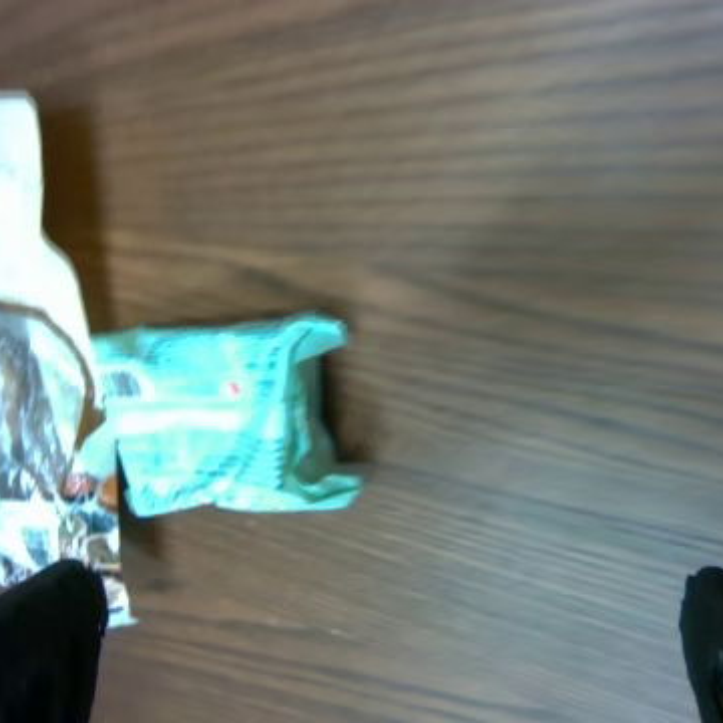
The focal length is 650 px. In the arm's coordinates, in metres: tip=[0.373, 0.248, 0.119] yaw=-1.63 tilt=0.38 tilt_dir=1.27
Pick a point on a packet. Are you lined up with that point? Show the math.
Packet: at (213, 400)
Where the gripper would land: (551, 348)
Gap right in the picture ≈ -0.115 m
Gap up in the picture ≈ -0.028 m
Picture right, in the arm's axes = (cos(yaw), sin(yaw)) = (cos(-1.63), sin(-1.63)) = (-0.059, -0.998)
Picture up, in the arm's axes = (-sin(yaw), cos(yaw)) = (0.998, -0.059)
Move = gap right * picture right + gap up * picture up = -0.115 * (-0.059, -0.998) + (-0.028) * (0.998, -0.059) = (-0.021, 0.116) m
Target = tip + move = (0.373, 0.248) + (-0.021, 0.116) = (0.352, 0.364) m
Distance to move = sqrt((-0.021)^2 + 0.116^2) = 0.118 m
Lined up (within 0.02 m)? 0.118 >= 0.02, so no
